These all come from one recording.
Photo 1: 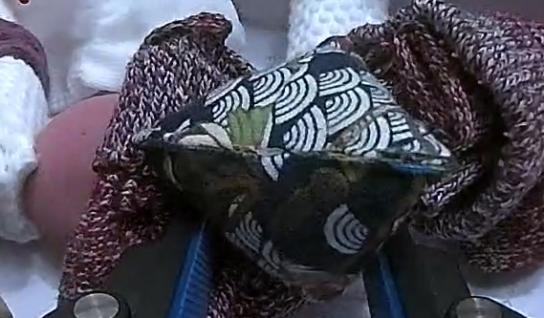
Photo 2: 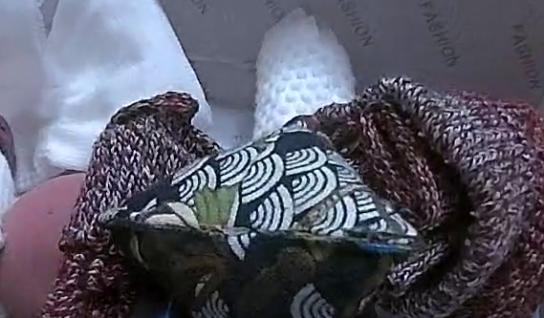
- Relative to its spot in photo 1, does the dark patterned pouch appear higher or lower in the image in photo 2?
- Lower
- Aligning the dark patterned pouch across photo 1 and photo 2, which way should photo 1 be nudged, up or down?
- Down
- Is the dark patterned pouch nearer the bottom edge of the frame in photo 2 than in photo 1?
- Yes
